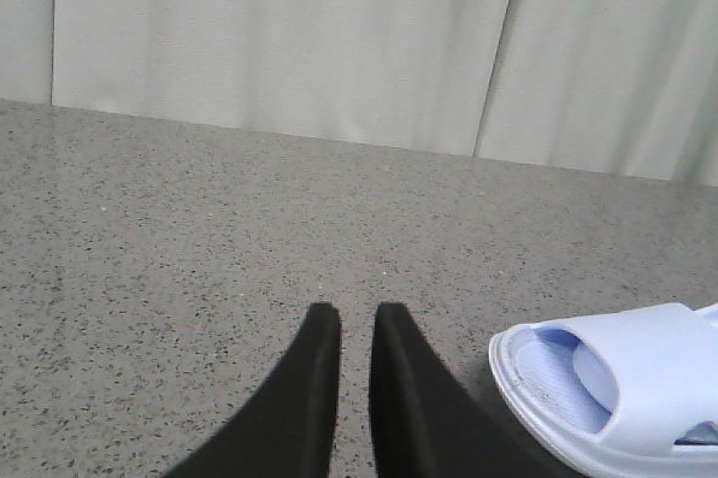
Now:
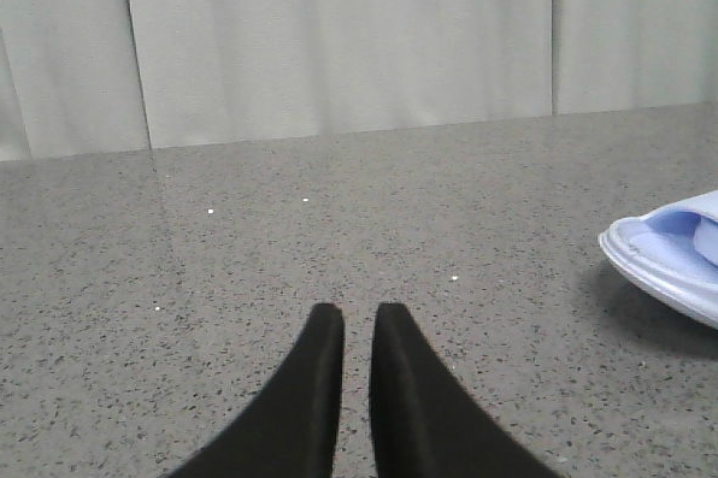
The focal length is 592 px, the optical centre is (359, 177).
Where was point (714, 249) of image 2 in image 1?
[591, 380]
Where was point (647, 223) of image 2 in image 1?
[536, 332]
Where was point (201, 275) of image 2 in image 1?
[78, 296]
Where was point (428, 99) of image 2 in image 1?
[358, 115]
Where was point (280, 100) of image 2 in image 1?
[205, 84]
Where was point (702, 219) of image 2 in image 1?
[583, 344]
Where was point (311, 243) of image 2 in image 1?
[206, 275]
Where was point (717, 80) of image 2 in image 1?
[626, 154]
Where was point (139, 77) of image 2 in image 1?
[51, 27]
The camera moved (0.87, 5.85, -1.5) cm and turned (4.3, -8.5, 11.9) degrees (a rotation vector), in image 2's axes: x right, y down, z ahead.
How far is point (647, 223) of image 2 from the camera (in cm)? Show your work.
In image 1: (536, 332)
Lens distortion: small
With the camera's turn undone = (536, 332) rotated by (-4.3, 8.5, -11.9) degrees = (678, 338)
Shift in y = 338 − 223 = 115 px
Pixels from centre = 338 − 177 = 161 px
Depth = (focal length × move down − pixels from centre × move ahead) ÷ shift = (592 × 5.85 − 161 × (-1.5)) ÷ 115 = (3463.2 − (-241.5)) ÷ 115 = 3704.7 ÷ 115 = 32.2 cm
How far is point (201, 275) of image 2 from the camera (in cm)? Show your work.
In image 1: (78, 296)
Lens distortion: small
With the camera's turn undone = (78, 296) rotated by (-4.3, 8.5, -11.9) degrees = (207, 380)
Shift in y = 380 − 275 = 105 px
Pixels from centre = 380 − 177 = 203 px
Depth = (focal length × move down − pixels from centre × move ahead) ÷ shift = (592 × 5.85 − 203 × (-1.5)) ÷ 105 = (3463.2 − (-304.5)) ÷ 105 = 3767.7 ÷ 105 = 35.9 cm
